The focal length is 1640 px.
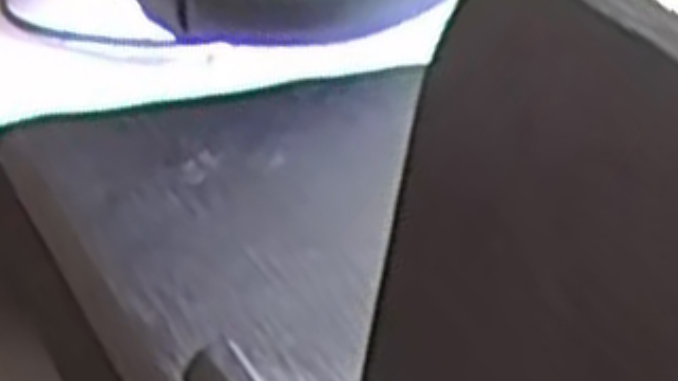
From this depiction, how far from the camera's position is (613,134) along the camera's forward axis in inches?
12.70

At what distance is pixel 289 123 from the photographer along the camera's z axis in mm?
552

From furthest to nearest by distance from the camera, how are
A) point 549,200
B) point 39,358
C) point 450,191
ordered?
point 39,358
point 450,191
point 549,200

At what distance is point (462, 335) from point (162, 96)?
0.242 meters

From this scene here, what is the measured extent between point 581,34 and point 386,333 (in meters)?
0.106

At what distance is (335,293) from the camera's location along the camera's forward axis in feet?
1.487

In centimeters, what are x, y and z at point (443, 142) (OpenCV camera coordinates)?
(2.4, -1.1, 37.9)

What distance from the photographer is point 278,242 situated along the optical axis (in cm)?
48.4

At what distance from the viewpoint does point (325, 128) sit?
21.20 inches

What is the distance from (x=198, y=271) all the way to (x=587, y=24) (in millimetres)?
185

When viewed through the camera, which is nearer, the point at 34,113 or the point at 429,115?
the point at 429,115

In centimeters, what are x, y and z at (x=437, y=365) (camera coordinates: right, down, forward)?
(2.3, 4.1, 38.3)

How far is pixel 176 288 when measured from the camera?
47.0 cm

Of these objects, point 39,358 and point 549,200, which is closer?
point 549,200

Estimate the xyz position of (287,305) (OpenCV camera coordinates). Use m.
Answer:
(-0.014, 0.032, 0.456)

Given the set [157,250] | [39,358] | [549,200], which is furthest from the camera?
[39,358]

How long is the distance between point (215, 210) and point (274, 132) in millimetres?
49

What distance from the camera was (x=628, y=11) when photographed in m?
0.317

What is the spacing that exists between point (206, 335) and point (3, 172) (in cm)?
17.2

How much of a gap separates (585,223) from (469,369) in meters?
0.058

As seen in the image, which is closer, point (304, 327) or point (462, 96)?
point (462, 96)

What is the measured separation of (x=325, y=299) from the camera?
17.87 inches

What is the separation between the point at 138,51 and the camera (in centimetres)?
60.0
